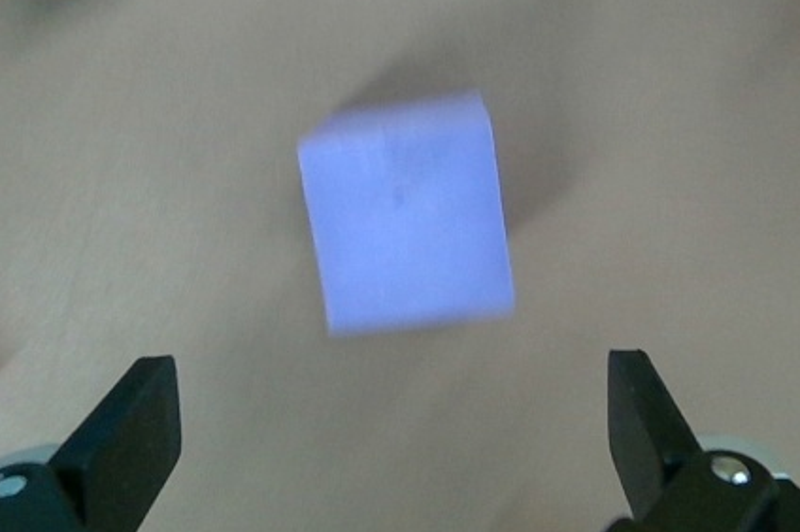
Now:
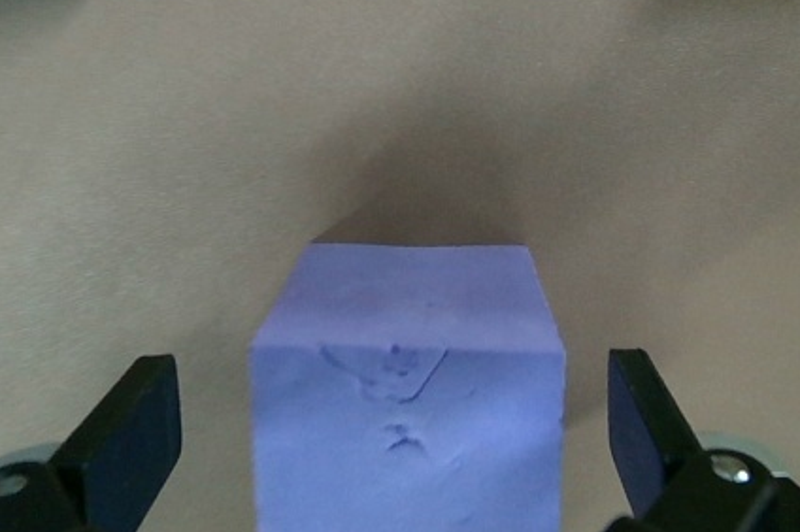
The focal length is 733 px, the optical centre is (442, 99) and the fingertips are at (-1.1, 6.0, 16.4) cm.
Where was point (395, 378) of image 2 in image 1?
[391, 159]
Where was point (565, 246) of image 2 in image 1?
[504, 87]
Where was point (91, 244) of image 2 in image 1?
[180, 137]
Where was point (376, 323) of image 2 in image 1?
[376, 134]
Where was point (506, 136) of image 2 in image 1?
[451, 18]
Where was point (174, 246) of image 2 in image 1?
[238, 131]
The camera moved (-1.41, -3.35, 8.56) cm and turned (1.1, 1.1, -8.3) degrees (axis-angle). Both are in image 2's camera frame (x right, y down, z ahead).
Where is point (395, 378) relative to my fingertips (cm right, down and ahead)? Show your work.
Match in image 1: (391, 159)
Lens distortion: small
Without the rotation = (391, 159) rotated by (-1.1, -1.1, 8.3) degrees = (368, 164)
Parallax in y = 164 − 378 = -214 px
Pixels from centre = 164 − 99 = 65 px
Depth = (focal length × move down − pixels from centre × move ahead) / parallax = (733 × (-3.35) − 65 × 8.56) / (-214) = (-2455.55 − 556.4) / (-214) = -3011.95 / (-214) = 14.1 cm
Right of the camera = (x − centre x) × depth / focal length = (395 − 442) × 14.1 / 733 = -0.9 cm
Down from the camera = (y − centre y) × depth / focal length = (378 − 99) × 14.1 / 733 = 5.4 cm
From the fingertips = (right, down, depth) − fingertips = (-0.9, 5.4, 14.1) − (-1.1, 6.0, 16.4) = (0.2, -0.6, -2.3) cm
Is that point where the fingertips would close? yes
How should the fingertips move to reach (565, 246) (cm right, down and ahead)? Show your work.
Match in image 1: (504, 87)
Lens distortion: small
Without the rotation = (504, 87) rotated by (-1.1, -1.1, 8.3) degrees = (490, 109)
Parallax in y = 109 − 246 = -137 px
Pixels from centre = 109 − 99 = 10 px
Depth = (focal length × move down − pixels from centre × move ahead) / parallax = (733 × (-3.35) − 10 × 8.56) / (-137) = (-2455.55 − 85.6) / (-137) = -2541.15 / (-137) = 18.5 cm
Right of the camera = (x − centre x) × depth / focal length = (565 − 442) × 18.5 / 733 = 3.1 cm
Down from the camera = (y − centre y) × depth / focal length = (246 − 99) × 18.5 / 733 = 3.7 cm
From the fingertips = (right, down, depth) − fingertips = (3.1, 3.7, 18.5) − (-1.1, 6.0, 16.4) = (4.2, -2.3, 2.1) cm
Is that point where the fingertips would close? no
